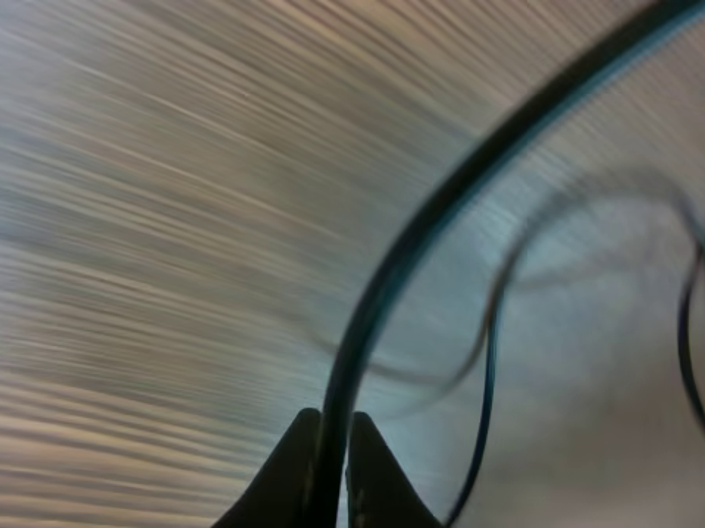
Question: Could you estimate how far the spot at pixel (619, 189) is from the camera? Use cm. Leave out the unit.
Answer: 18.0

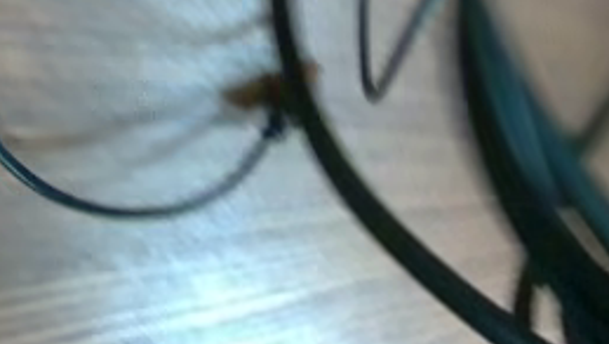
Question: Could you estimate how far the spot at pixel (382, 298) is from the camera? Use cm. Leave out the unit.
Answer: 35.0

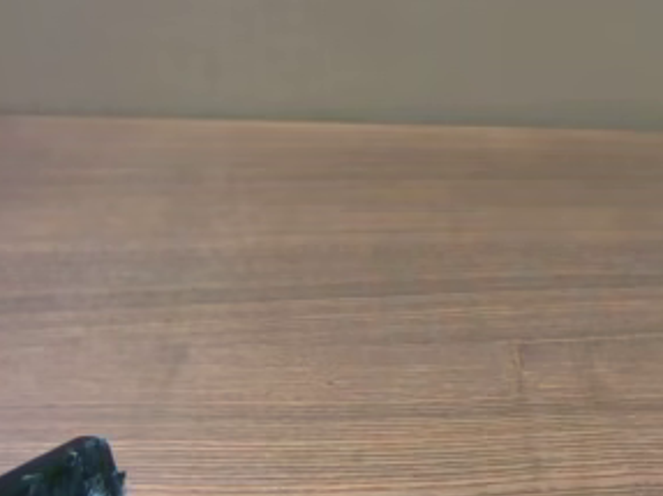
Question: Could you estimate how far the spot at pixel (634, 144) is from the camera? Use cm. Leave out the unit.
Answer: 57.8

